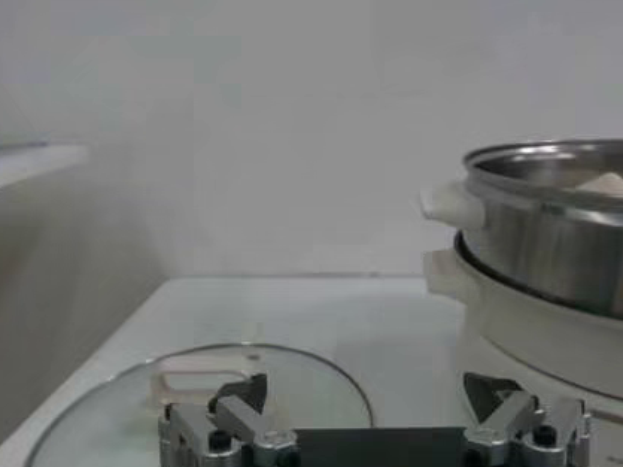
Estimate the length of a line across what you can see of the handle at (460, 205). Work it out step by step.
True span ≈ 4.6 cm
Opposite edges: (421, 205), (483, 205)
Span in pixels = 483 - 421 = 62 px
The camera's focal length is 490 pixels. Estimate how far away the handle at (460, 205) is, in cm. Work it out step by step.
Depth = focal length × true span / span in pixels = 490 × 4.6 / 62 = 36.4 cm
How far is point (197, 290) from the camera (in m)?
0.716
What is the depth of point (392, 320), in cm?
62.1
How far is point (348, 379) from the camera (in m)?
0.492
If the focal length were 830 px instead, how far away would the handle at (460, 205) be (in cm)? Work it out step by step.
Depth = focal length × true span / span in pixels = 830 × 4.6 / 62 = 61.6 cm
